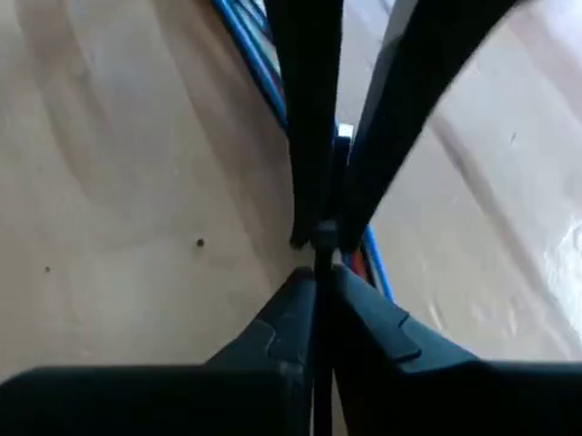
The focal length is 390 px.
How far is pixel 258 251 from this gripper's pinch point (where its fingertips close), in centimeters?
2.2

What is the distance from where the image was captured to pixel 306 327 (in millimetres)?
69

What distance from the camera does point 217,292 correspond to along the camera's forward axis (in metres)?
0.109

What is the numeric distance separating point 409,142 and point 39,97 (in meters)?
0.108

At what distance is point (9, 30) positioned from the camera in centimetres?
12.2

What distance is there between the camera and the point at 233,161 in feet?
0.417

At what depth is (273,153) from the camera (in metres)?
0.133

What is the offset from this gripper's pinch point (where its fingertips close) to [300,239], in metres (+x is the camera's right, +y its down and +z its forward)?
(-0.007, -0.013, 0.004)

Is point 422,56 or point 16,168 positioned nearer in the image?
point 422,56

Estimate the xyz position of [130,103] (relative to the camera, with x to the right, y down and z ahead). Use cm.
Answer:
(-5.2, -3.7, 12.5)

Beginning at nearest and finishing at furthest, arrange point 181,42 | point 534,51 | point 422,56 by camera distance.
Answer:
point 422,56 < point 181,42 < point 534,51

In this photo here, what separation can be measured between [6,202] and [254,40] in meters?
0.100

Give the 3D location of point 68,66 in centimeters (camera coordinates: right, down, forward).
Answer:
(-7.1, -4.9, 12.4)

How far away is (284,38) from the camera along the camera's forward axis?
8.2 cm

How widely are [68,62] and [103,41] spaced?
14 mm

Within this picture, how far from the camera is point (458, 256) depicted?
0.138 metres

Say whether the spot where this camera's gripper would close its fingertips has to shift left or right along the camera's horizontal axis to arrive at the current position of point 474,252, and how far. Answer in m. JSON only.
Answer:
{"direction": "right", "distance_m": 0.056}

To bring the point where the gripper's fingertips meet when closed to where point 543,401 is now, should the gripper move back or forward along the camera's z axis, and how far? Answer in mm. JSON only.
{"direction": "back", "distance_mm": 75}

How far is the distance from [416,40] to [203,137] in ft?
0.242

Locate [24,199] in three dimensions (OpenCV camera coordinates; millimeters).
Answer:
(-72, -5, 104)

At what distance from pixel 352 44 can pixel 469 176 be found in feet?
0.240

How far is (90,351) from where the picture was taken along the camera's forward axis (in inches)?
3.73

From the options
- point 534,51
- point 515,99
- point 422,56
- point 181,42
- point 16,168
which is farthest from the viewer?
point 534,51

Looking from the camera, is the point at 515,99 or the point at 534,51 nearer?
the point at 515,99

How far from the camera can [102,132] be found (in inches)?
4.65

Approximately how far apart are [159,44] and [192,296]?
90 mm

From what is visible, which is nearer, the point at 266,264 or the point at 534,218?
the point at 266,264
